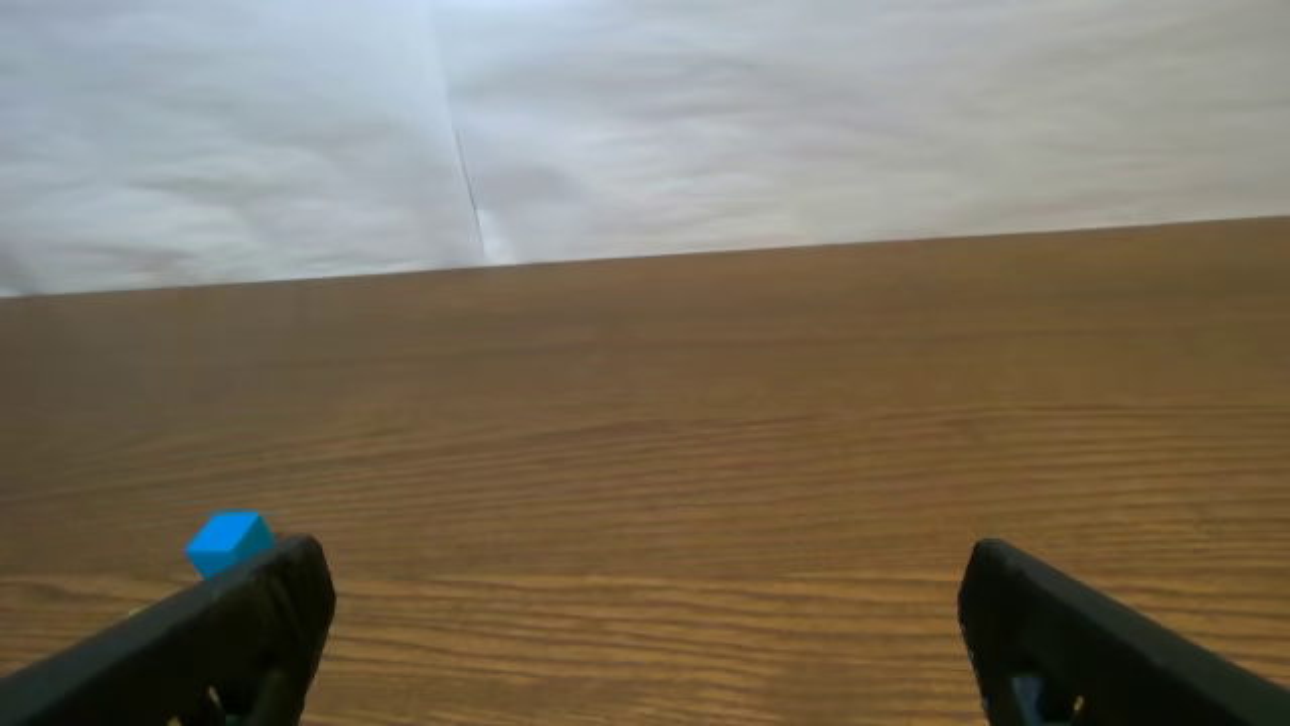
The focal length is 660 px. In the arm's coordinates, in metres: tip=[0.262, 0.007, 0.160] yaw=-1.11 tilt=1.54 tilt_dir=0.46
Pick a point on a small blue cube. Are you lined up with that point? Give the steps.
Small blue cube: at (234, 535)
Going straight down, the gripper lands: below the image
Gap right in the image ~ -0.227 m
Gap up in the image ~ 0.173 m
Image right, in the arm's axes = (cos(yaw), sin(yaw)) = (cos(-1.11), sin(-1.11)) = (0.445, -0.896)
Image up, in the arm's axes = (-sin(yaw), cos(yaw)) = (0.896, 0.445)
Move = gap right * image right + gap up * image up = -0.227 * (0.445, -0.896) + 0.173 * (0.896, 0.445) = (0.054, 0.280) m
Goal = tip + move = (0.262, 0.007) + (0.054, 0.280) = (0.316, 0.287) m
Length of the move = sqrt(0.054**2 + 0.280**2) = 0.285 m
Lined up (within 0.02 m)? 0.285 >= 0.02, so no
